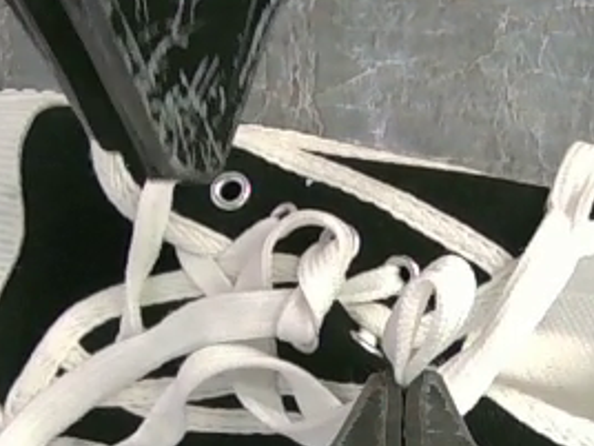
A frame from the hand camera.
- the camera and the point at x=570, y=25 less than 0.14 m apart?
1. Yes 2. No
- 2.
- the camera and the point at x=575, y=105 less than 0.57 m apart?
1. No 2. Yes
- 2.
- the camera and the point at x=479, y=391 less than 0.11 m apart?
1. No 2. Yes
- 1.
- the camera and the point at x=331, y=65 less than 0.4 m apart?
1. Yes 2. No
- 1.
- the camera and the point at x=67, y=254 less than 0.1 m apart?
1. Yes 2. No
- 2.
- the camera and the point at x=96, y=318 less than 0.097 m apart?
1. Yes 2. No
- 2.
